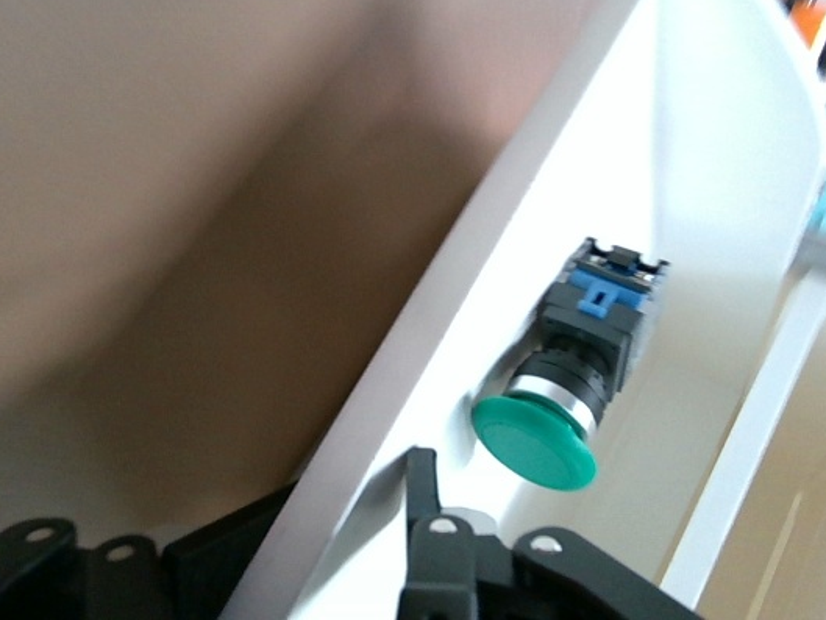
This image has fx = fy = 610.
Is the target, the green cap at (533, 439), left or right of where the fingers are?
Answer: Right.
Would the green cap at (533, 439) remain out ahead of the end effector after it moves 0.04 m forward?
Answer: No.
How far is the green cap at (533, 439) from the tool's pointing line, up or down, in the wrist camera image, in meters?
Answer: Up 0.005 m.
